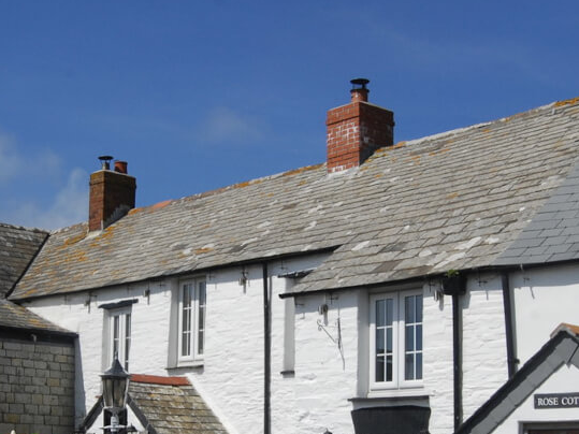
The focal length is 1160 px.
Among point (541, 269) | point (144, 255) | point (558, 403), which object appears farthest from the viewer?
point (144, 255)

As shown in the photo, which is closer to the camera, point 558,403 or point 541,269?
point 558,403

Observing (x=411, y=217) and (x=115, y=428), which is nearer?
(x=115, y=428)

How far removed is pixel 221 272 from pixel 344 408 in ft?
14.7

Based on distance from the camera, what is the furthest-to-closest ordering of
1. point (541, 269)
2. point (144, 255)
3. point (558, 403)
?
point (144, 255), point (541, 269), point (558, 403)

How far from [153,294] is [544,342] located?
9.39m

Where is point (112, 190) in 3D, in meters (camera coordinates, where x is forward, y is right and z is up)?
(28.45, -4.38, 0.65)

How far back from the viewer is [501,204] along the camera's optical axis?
60.1ft

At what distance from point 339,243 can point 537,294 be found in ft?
15.3

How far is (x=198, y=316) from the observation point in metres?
22.4

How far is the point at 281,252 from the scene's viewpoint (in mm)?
20518

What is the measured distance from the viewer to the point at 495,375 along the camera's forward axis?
16427mm

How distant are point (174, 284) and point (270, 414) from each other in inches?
148

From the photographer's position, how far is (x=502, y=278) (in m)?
16.5

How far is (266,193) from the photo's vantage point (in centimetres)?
2429

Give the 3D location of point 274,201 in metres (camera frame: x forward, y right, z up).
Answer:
(23.63, -0.31, 0.31)

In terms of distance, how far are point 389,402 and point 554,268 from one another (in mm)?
3542

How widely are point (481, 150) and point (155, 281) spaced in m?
6.85

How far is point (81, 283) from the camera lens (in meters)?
24.7

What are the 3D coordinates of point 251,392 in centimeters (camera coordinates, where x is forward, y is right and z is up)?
(2070, -68, -317)

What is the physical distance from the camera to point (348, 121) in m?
23.8

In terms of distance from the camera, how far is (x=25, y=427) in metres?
23.1
